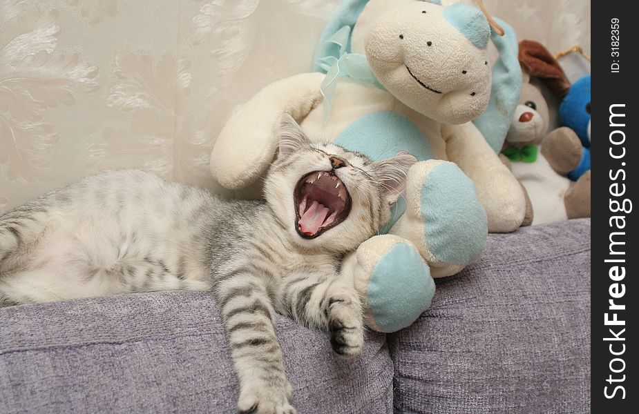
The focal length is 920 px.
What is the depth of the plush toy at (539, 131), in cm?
78.6
